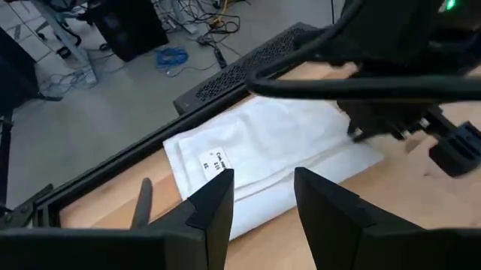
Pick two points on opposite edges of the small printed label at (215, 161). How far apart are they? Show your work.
Actual size ≈ 3.5 cm
Edge pixels: (203, 168), (226, 157)
Size in the image = sqrt((226 - 203)^2 + (168 - 157)^2) = 25 px
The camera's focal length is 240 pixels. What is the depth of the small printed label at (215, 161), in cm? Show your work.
Depth = focal length * actual size / size in the image = 240 * 3.5 / 25 = 33.6 cm
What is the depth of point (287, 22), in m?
2.115
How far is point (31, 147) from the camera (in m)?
1.734
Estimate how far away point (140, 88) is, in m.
1.935
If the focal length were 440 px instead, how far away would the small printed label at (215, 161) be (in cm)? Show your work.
Depth = focal length * actual size / size in the image = 440 * 3.5 / 25 = 61.6 cm
